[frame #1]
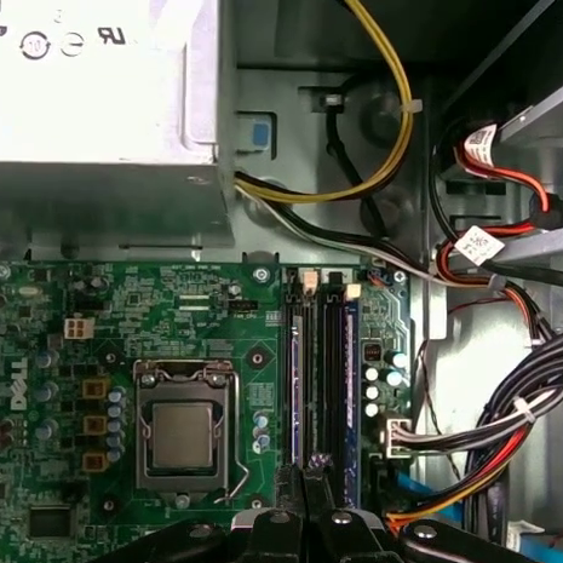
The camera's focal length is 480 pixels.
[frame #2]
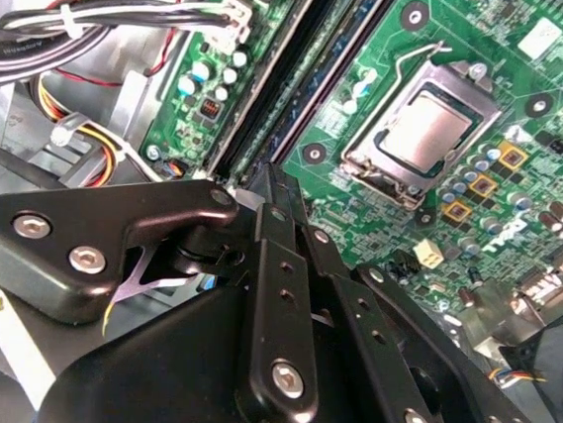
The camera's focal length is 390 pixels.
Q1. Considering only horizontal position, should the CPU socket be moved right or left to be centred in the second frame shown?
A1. Left.

